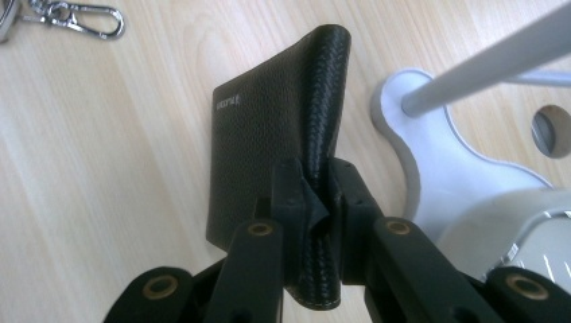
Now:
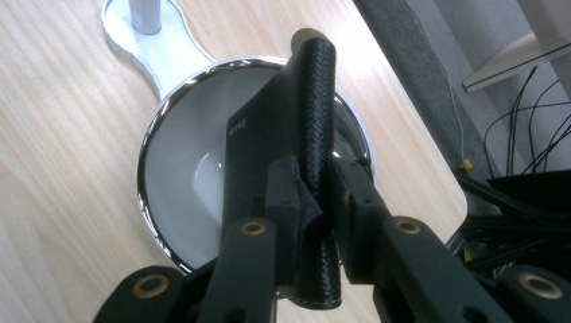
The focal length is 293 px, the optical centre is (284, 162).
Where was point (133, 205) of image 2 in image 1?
hidden
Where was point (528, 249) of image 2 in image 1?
out of view
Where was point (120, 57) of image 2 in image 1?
[382, 135]
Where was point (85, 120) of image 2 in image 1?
hidden
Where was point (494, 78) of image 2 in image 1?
out of view
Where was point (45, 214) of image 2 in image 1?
hidden
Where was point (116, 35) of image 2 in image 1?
[390, 119]
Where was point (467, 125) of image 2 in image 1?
out of view
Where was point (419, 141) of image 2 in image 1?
out of view
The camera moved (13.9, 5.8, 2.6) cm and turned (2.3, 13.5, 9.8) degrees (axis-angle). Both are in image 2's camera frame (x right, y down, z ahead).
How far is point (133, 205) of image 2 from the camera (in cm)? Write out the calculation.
In image 1: hidden, so can't triangulate
Depth by eye ≈ 20.5 cm
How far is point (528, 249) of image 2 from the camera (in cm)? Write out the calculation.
In image 1: out of view, so can't triangulate
Depth by eye ≈ 94.6 cm
